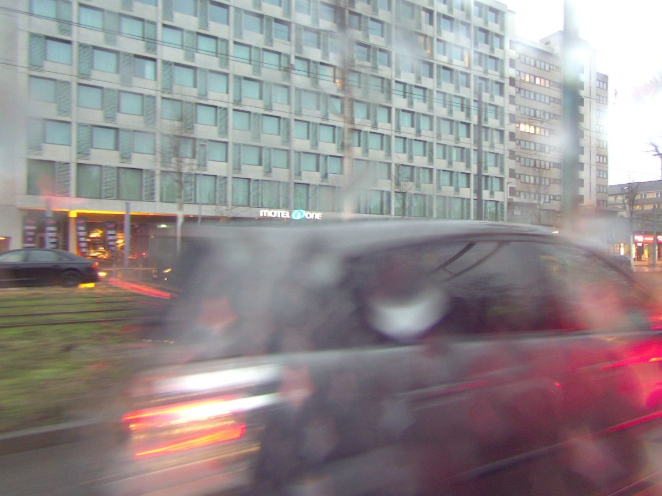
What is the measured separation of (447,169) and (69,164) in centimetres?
3737

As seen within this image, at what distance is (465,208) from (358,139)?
159 feet

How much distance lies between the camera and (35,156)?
102ft

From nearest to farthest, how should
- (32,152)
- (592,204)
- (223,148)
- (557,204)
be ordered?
(557,204), (32,152), (223,148), (592,204)

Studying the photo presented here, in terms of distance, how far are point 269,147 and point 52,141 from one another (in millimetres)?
16495

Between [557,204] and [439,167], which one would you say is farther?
[439,167]

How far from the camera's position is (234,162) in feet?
126

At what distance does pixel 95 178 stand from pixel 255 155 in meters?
12.8

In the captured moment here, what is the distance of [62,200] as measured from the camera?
3173 centimetres

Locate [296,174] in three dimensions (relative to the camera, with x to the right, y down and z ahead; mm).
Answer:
(-3110, -6435, 40923)

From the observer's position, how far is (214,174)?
37.5 m

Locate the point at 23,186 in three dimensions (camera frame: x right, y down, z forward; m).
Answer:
(-21.10, -4.09, 30.63)

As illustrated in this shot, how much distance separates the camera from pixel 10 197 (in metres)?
31.9

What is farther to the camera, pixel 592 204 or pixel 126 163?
pixel 592 204

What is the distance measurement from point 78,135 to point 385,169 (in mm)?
27953

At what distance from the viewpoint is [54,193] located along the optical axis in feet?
103

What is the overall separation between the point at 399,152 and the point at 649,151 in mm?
35924

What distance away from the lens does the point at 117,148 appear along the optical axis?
111 feet

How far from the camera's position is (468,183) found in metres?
52.2

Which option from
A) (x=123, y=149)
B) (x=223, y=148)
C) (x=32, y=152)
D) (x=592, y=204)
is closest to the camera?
(x=32, y=152)

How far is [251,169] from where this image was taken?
38.9 metres

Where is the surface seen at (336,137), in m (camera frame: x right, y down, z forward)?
(0.08, -1.49, 6.23)

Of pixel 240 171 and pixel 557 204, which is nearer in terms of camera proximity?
pixel 557 204
